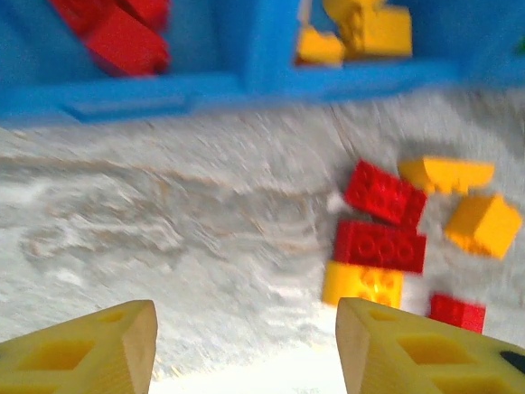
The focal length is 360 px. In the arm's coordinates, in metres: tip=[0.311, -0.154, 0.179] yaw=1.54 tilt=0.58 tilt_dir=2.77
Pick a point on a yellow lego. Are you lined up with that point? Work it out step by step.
Yellow lego: at (483, 226)
Where the gripper would land: (194, 257)
Offset right in the picture ≈ 0.214 m
Offset up in the picture ≈ 0.022 m
Picture right, in the arm's axes = (cos(yaw), sin(yaw)) = (cos(1.54), sin(1.54)) = (0.031, 1.000)
Picture up, in the arm's axes = (-sin(yaw), cos(yaw)) = (-1.000, 0.031)
Move = offset right · picture right + offset up · picture up = 0.214 · (0.031, 1.000) + 0.022 · (-1.000, 0.031) = (-0.015, 0.215) m
New position = tip + move = (0.311, -0.154) + (-0.015, 0.215) = (0.296, 0.061) m
Distance to move = √((-0.015)² + 0.215²) = 0.216 m
Lined up (within 0.02 m)? 0.216 ≥ 0.02, so no
